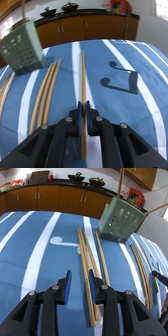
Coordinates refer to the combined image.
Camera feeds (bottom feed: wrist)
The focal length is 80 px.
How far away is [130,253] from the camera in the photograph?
259mm

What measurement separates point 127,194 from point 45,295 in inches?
89.08

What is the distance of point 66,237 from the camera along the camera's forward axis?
21.8cm

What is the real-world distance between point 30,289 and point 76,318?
9.3 centimetres

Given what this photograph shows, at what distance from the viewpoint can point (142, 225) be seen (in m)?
1.533

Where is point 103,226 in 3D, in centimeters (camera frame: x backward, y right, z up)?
(-23.3, 6.0, 7.9)

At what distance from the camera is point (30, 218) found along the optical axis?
24.2cm

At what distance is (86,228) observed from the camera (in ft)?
0.917

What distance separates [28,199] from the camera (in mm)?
865

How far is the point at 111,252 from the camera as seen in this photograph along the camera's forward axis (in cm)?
22.7

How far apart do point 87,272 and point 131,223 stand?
0.208 m

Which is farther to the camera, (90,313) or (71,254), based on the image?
(71,254)

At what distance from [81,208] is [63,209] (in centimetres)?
29.7

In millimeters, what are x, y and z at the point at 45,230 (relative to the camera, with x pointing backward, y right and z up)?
(-217, -116, 66)

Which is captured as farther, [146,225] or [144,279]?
[146,225]

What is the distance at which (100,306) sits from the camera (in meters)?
0.121
